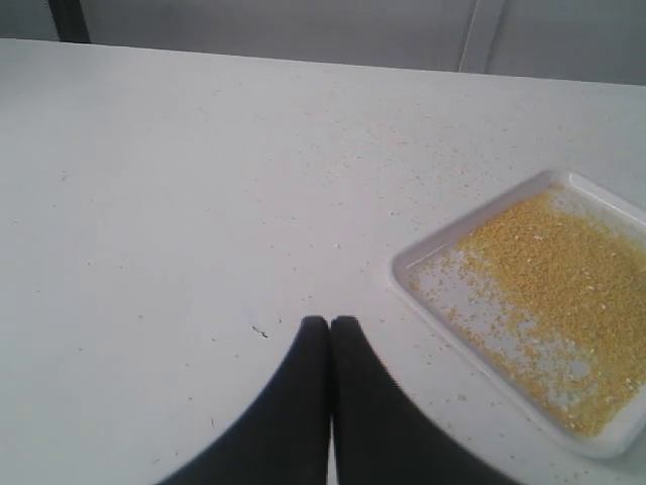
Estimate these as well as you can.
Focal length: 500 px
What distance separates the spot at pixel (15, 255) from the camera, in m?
The spot at pixel (15, 255) sits about 0.387 m away.
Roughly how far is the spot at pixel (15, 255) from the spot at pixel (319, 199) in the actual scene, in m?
The distance is about 0.250 m.
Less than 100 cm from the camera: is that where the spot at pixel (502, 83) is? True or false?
true
